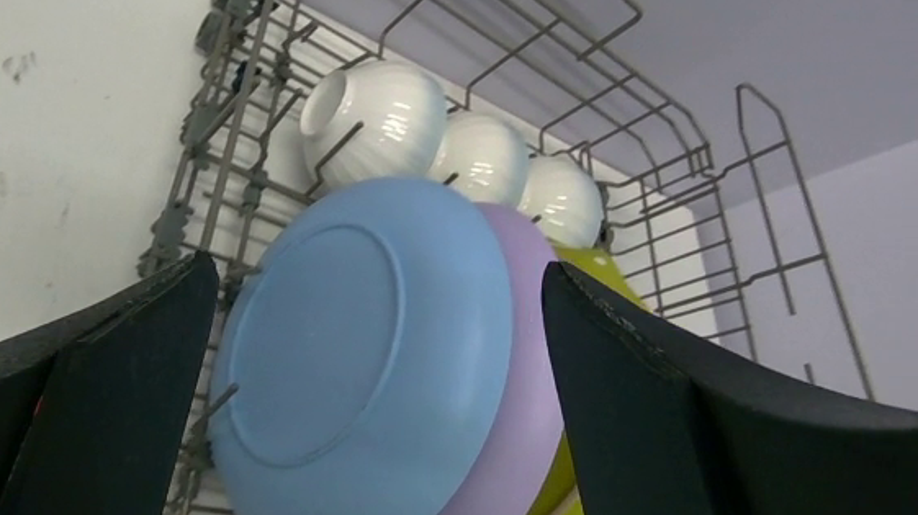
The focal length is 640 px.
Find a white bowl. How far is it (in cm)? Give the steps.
Pixel: (398, 102)
Edge pixels: (302, 133), (446, 111)
Size in pixels = sqrt((446 - 302)^2 + (133 - 111)^2) = 146 px
Actual size: about 10.0 cm
Depth = focal length * actual size / size in pixels = 640 * 10.0 / 146 = 43.8 cm
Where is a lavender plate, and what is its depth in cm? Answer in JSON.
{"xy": [496, 494], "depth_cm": 25.8}
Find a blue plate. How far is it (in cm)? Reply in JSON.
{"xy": [365, 347], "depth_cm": 28.1}
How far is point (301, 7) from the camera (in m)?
0.57
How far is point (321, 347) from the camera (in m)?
0.30
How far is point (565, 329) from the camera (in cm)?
13.1
